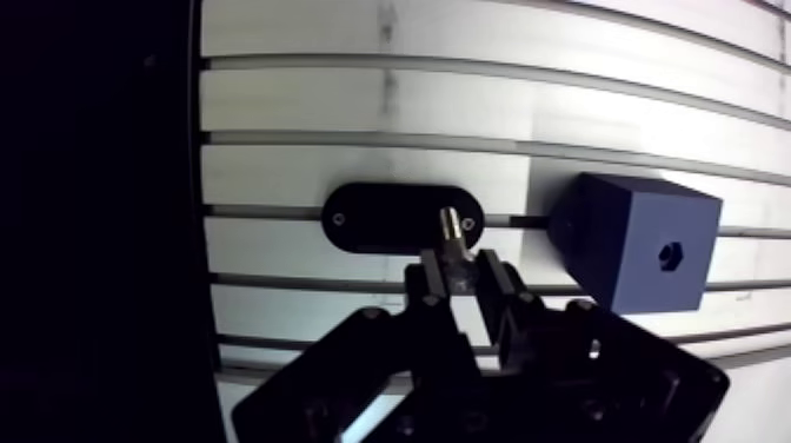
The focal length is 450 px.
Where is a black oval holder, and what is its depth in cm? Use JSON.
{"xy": [380, 216], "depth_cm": 28.0}
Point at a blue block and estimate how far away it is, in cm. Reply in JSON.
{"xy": [632, 223], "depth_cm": 22.3}
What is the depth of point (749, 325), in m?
0.320
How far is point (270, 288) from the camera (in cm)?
31.2
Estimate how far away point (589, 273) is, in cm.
26.9
